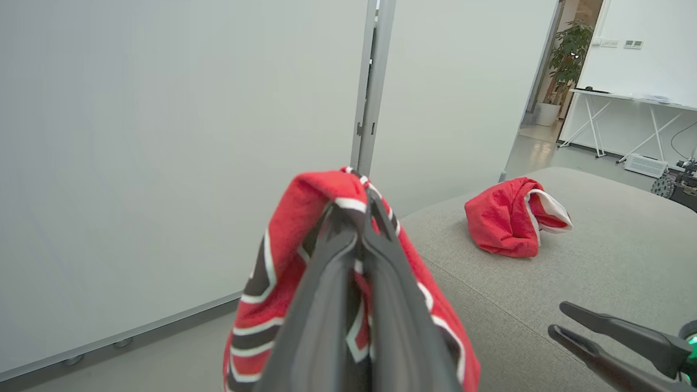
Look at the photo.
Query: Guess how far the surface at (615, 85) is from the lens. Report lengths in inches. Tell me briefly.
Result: I'd estimate 119.1 inches.
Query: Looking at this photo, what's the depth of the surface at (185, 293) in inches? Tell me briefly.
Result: 25.6 inches from the camera.
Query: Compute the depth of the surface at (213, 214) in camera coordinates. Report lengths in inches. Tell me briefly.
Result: Roughly 24.4 inches from the viewpoint.
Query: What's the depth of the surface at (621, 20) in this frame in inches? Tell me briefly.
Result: That's 112.8 inches.
